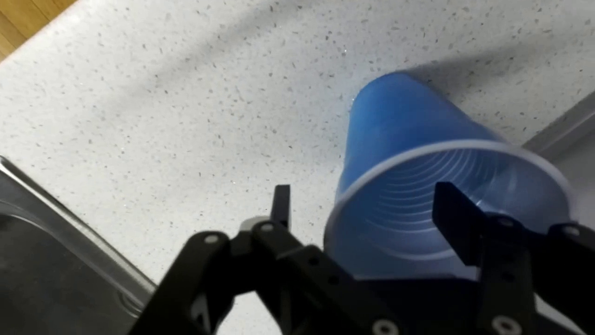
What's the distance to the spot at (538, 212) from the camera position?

137 millimeters

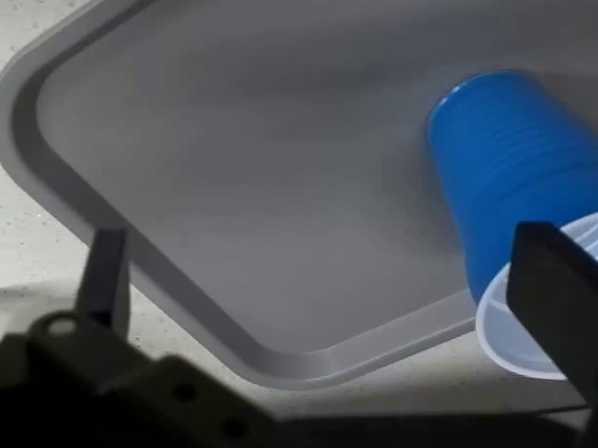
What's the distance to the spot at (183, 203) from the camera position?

374 millimeters

